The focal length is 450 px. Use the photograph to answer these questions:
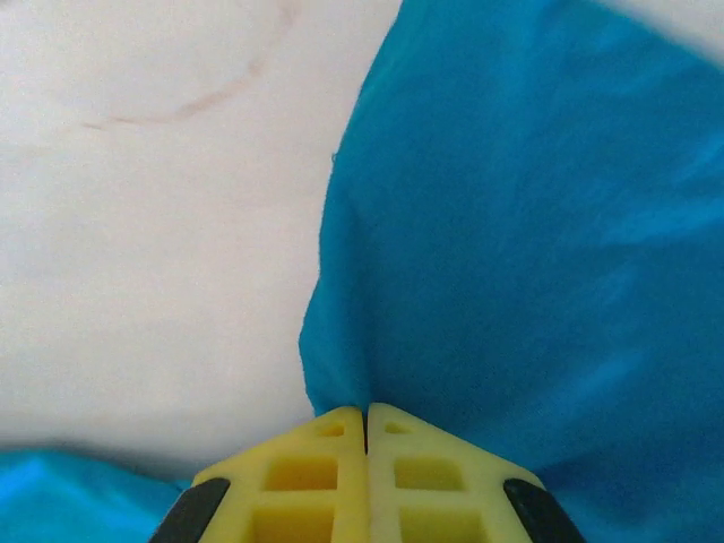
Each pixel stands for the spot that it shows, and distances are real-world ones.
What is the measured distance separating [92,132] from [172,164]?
0.147ft

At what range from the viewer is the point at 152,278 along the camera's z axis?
0.174 m

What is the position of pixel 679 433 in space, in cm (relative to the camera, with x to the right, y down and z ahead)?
(8.2, 4.2, 11.3)

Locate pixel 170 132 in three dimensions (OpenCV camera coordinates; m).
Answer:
(-0.070, -0.051, 0.164)

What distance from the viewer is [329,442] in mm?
75

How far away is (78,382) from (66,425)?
0.025m

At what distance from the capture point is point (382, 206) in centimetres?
13.2

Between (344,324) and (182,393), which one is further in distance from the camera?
(182,393)

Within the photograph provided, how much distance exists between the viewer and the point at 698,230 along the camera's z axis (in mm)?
109

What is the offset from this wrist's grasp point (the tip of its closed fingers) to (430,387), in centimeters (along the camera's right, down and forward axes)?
(2.0, 0.1, 3.8)

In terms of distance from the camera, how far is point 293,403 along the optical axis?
0.154 meters

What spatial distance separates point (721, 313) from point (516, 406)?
56 millimetres

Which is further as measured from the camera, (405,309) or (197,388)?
(197,388)

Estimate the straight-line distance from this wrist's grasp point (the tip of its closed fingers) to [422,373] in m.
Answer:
0.042

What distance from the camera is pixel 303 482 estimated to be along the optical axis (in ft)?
0.239

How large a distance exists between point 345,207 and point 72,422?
169 mm

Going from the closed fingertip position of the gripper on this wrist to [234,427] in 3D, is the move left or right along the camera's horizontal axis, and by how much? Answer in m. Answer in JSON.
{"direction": "left", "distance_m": 0.048}

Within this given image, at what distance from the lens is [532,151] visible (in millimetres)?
121

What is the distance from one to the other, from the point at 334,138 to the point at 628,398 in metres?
0.112

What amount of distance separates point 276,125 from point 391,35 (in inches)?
1.80

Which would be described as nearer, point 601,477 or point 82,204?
point 601,477

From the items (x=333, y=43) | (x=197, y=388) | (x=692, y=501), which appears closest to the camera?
(x=692, y=501)

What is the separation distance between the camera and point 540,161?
121 millimetres

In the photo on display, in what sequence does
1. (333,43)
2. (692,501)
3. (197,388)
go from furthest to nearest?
(197,388), (333,43), (692,501)

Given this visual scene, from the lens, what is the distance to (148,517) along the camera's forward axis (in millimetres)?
172

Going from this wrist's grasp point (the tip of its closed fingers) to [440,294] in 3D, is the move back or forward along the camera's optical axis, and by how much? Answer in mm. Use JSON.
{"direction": "forward", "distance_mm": 38}

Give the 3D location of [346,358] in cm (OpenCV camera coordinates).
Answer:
(-0.4, 2.5, 12.9)
